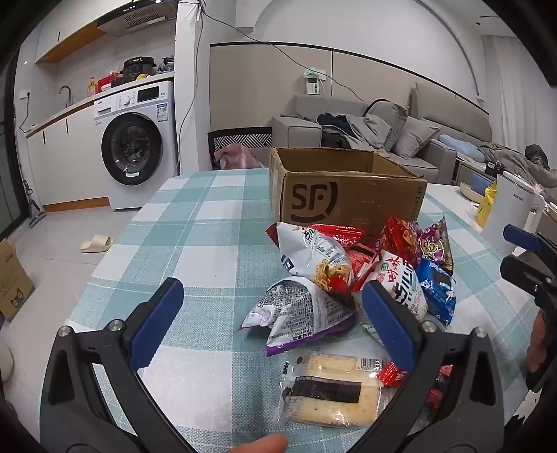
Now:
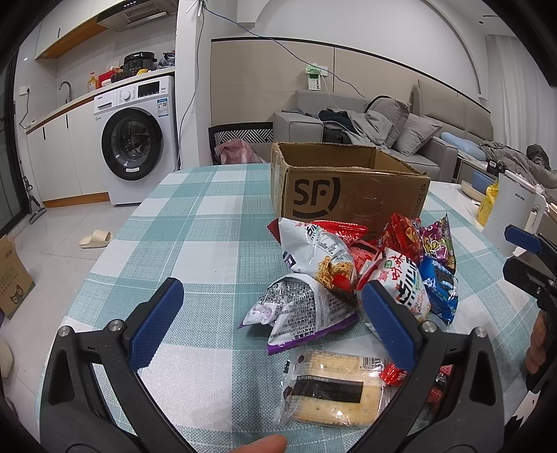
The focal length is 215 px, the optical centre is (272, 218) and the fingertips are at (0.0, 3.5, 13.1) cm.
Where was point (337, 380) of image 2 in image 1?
[335, 381]
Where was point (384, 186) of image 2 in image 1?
[381, 189]
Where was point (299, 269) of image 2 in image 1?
[297, 272]
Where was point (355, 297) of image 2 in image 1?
[352, 299]
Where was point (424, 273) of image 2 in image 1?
[421, 275]
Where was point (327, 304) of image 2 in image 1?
[325, 306]
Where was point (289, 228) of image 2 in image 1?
[287, 232]
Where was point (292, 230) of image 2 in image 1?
[290, 234]
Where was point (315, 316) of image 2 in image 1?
[312, 318]
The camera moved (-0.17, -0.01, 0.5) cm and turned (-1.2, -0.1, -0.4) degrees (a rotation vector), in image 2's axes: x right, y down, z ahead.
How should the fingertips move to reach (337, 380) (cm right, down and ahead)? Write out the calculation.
Same point in image 1: (335, 381)
Lens distortion: too large to triangulate
Depth by eye: about 13.7 cm
Right of the camera: about 5.4 cm
Down from the camera: about 13.6 cm
From the fingertips = (right, down, depth) - fingertips = (5.4, 13.6, 13.7) - (0.0, 3.5, 13.1) = (5.4, 10.1, 0.6) cm
If I closed now, would that point be between the fingertips? no
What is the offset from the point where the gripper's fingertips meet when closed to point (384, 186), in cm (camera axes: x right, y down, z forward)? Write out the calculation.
Same point in image 1: (381, 189)
Lens distortion: too large to triangulate
Depth by eye: about 27.8 cm
Right of the camera: about 16.2 cm
Down from the camera: about -4.7 cm
From the fingertips = (right, down, depth) - fingertips = (16.2, -4.7, 27.8) - (0.0, 3.5, 13.1) = (16.2, -8.2, 14.7) cm
If I closed now, would that point be between the fingertips? no
